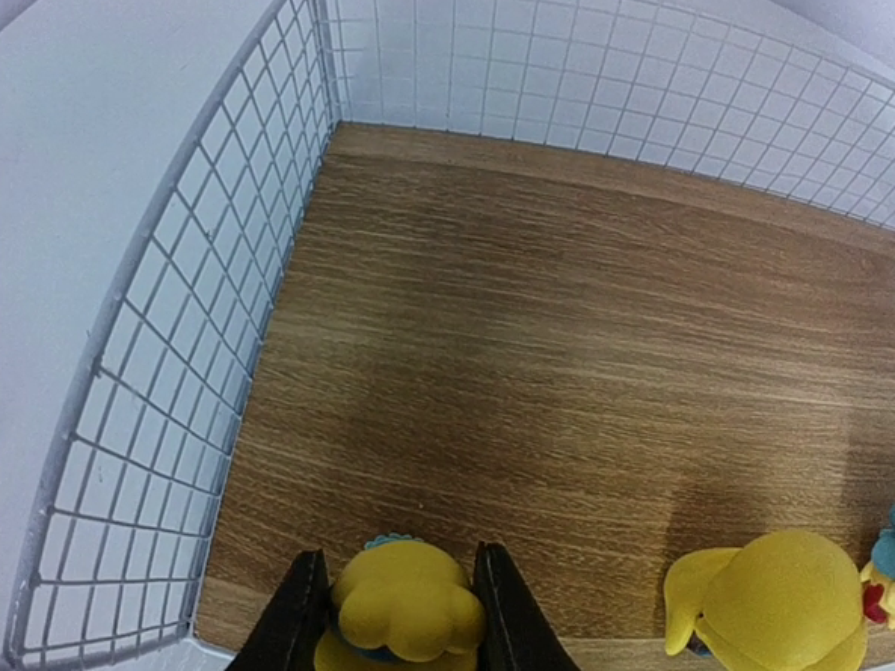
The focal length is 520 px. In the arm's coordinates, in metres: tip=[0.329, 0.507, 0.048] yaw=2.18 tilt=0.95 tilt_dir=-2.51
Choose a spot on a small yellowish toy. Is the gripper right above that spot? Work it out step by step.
Small yellowish toy: pixel (400, 608)
Going straight down, the gripper lands at: (398, 574)
Gap right in the image ≈ 0.002 m
Gap up in the image ≈ -0.005 m
Image right, in the arm's axes = (cos(yaw), sin(yaw)) = (cos(2.18), sin(2.18)) = (-0.572, 0.820)
Image up, in the arm's axes = (-sin(yaw), cos(yaw)) = (-0.820, -0.572)
Move = gap right × image right + gap up × image up = 0.002 × (-0.572, 0.820) + (-0.005) × (-0.820, -0.572) = (0.003, 0.004) m
Target = tip + move = (0.329, 0.507) + (0.003, 0.004) = (0.332, 0.511) m
Distance to move = √(0.003² + 0.004²) = 0.005 m
Lined up (within 0.02 m)? 0.005 < 0.02, so yes
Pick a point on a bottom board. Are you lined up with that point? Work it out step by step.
Bottom board: pixel (533, 323)
Going straight down, the gripper lands at: (398, 574)
Gap right in the image ≈ 0.042 m
Gap up in the image ≈ 0.072 m
Image right, in the arm's axes = (cos(yaw), sin(yaw)) = (cos(2.18), sin(2.18)) = (-0.572, 0.820)
Image up, in the arm's axes = (-sin(yaw), cos(yaw)) = (-0.820, -0.572)
Move = gap right × image right + gap up × image up = 0.042 × (-0.572, 0.820) + 0.072 × (-0.820, -0.572) = (-0.083, -0.007) m
Target = tip + move = (0.329, 0.507) + (-0.083, -0.007) = (0.246, 0.500) m
Distance to move = √((-0.083)² + (-0.007)²) = 0.083 m
Lined up (within 0.02 m)? 0.083 ≥ 0.02, so no
